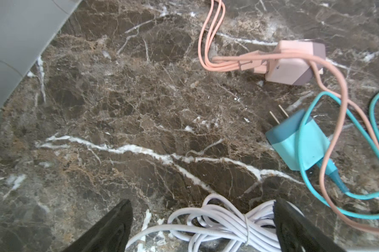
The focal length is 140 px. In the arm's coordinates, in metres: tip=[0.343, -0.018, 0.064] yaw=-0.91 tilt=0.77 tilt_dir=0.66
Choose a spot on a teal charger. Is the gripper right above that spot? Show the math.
Teal charger: at (305, 142)
Going straight down, the gripper lands at: (200, 196)
Offset right in the image ≈ 0.101 m
Offset up in the image ≈ 0.047 m
Image right, in the arm's axes = (cos(yaw), sin(yaw)) = (cos(-0.91), sin(-0.91)) = (0.614, -0.790)
Image up, in the arm's axes = (-sin(yaw), cos(yaw)) = (0.790, 0.614)
Move = offset right × image right + offset up × image up = 0.101 × (0.614, -0.790) + 0.047 × (0.790, 0.614) = (0.099, -0.051) m
Target = tip + move = (0.343, -0.018) + (0.099, -0.051) = (0.442, -0.069) m
Length of the move = √(0.099² + (-0.051)²) = 0.111 m
Lined up (within 0.02 m)? 0.111 ≥ 0.02, so no
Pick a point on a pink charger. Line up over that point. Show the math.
Pink charger: at (293, 63)
Going straight down, the gripper lands at: (200, 196)
Offset right in the image ≈ 0.096 m
Offset up in the image ≈ 0.122 m
Image right, in the arm's axes = (cos(yaw), sin(yaw)) = (cos(-0.91), sin(-0.91)) = (0.614, -0.790)
Image up, in the arm's axes = (-sin(yaw), cos(yaw)) = (0.790, 0.614)
Move = offset right × image right + offset up × image up = 0.096 × (0.614, -0.790) + 0.122 × (0.790, 0.614) = (0.155, -0.001) m
Target = tip + move = (0.343, -0.018) + (0.155, -0.001) = (0.498, -0.019) m
Length of the move = √(0.155² + (-0.001)²) = 0.155 m
Lined up before moving (within 0.02 m)? 0.155 ≥ 0.02, so no
